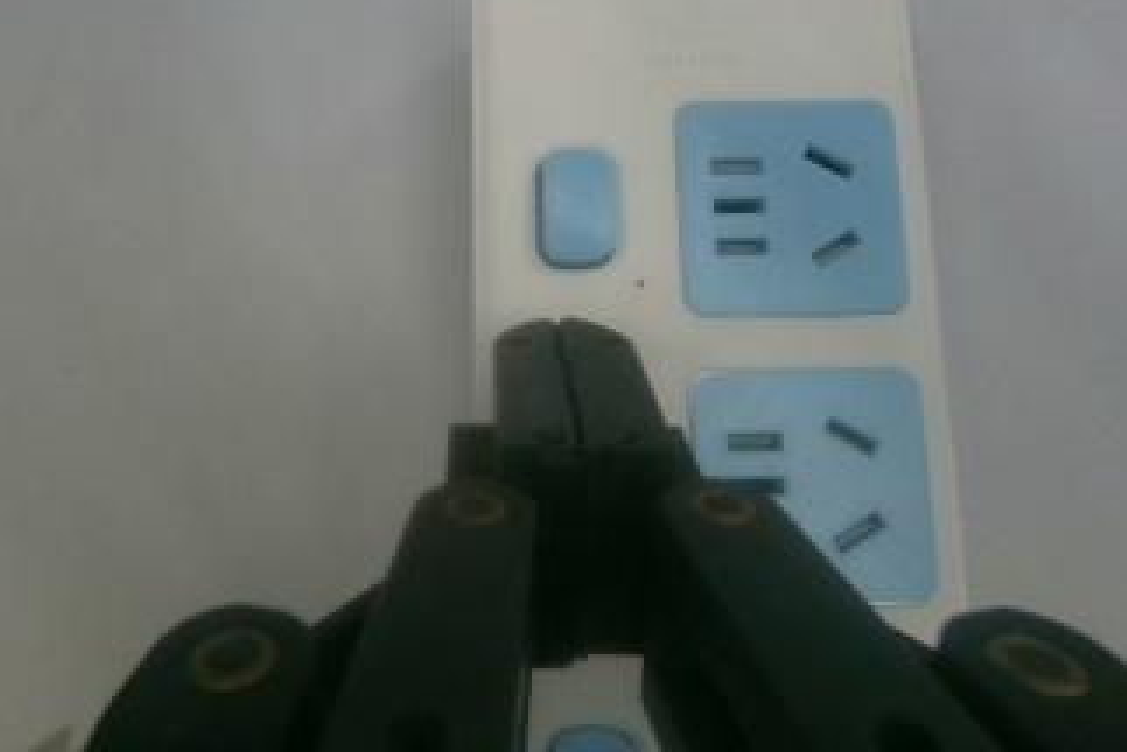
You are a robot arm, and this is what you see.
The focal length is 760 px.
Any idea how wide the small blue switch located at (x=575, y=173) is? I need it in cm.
1.2 centimetres
